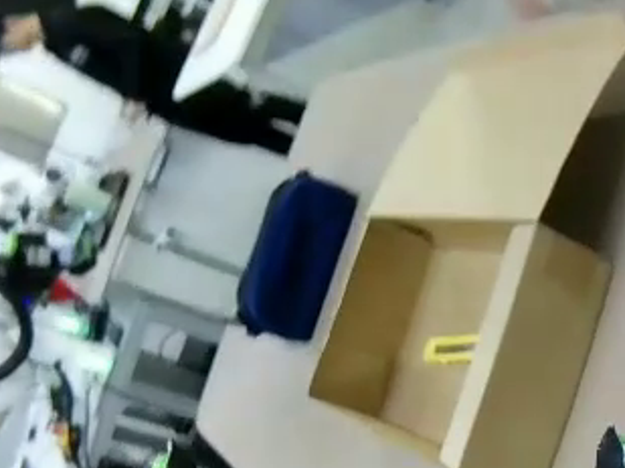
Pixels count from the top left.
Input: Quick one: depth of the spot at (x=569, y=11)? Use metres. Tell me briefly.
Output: The depth of the spot at (x=569, y=11) is 0.723 metres.
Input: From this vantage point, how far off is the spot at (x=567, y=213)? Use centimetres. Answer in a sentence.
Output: The distance from the camera to the spot at (x=567, y=213) is 58.5 centimetres.
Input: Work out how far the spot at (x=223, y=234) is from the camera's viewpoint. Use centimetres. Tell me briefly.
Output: The spot at (x=223, y=234) sits 412.1 centimetres from the camera.
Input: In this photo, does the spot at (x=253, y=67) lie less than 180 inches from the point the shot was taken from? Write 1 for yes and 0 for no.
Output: 1
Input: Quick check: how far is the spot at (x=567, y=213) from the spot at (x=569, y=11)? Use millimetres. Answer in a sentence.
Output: In the real scene, the spot at (x=567, y=213) and the spot at (x=569, y=11) are separated by 267 millimetres, point to point.
